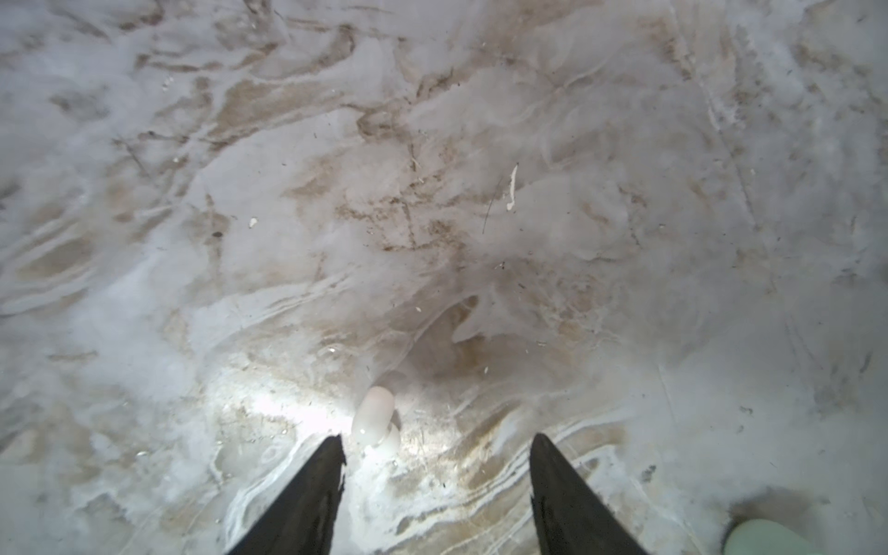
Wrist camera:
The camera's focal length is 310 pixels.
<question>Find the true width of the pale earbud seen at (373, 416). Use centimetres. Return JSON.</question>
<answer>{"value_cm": 2.1}</answer>
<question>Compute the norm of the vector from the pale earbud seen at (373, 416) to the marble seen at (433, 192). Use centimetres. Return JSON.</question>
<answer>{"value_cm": 9.4}</answer>
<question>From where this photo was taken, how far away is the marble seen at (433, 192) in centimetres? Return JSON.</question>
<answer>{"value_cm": 13.5}</answer>
